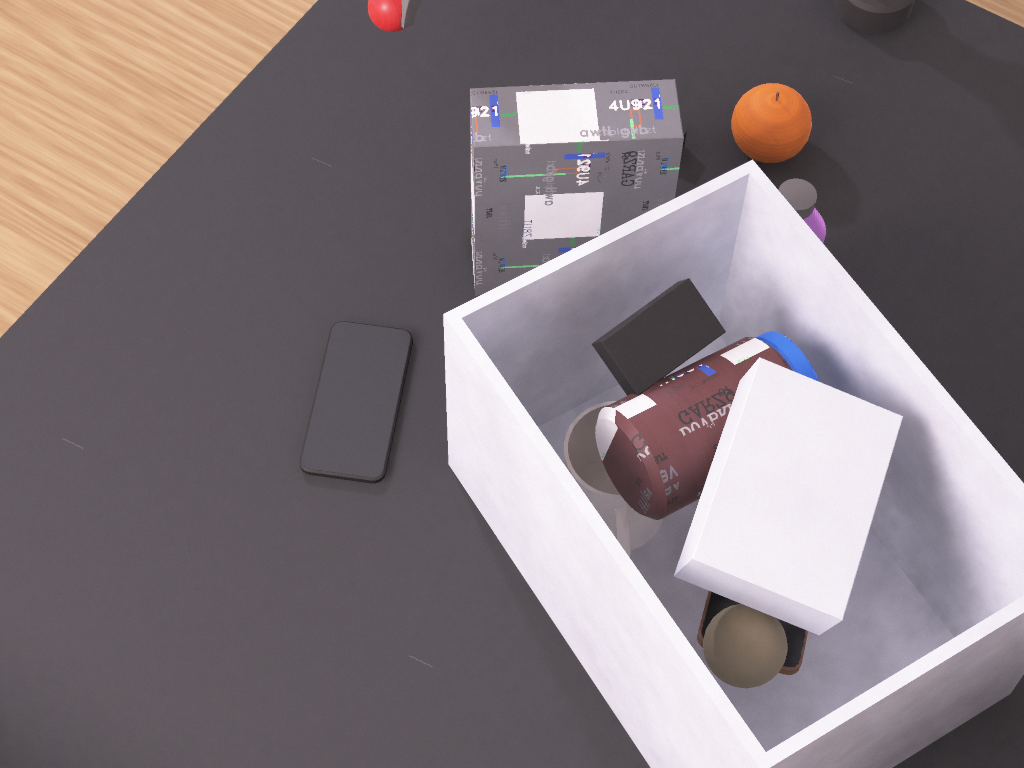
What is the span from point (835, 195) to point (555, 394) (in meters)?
0.337

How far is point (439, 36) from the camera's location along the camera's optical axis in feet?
5.520

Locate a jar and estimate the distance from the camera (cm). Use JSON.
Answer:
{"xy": [681, 424], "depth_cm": 127.0}

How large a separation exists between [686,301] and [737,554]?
0.657 feet

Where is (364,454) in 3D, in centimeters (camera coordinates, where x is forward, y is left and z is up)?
(145.3, 11.6, -5.6)

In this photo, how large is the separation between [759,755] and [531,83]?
747 millimetres

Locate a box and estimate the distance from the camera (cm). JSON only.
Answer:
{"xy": [790, 497], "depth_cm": 121.4}

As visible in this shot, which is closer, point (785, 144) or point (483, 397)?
point (483, 397)

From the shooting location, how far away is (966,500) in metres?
1.269

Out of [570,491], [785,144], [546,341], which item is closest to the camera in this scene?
[570,491]

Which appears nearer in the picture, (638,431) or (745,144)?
(638,431)

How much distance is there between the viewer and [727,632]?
122.9cm

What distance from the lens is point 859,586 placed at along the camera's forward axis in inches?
55.36

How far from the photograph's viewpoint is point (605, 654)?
4.270 feet

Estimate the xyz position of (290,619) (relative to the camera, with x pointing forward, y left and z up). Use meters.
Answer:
(1.390, 0.167, -0.177)

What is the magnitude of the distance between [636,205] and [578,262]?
0.537ft

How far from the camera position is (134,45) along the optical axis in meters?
2.461

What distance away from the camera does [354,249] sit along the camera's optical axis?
156.2cm

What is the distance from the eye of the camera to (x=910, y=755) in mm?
1338
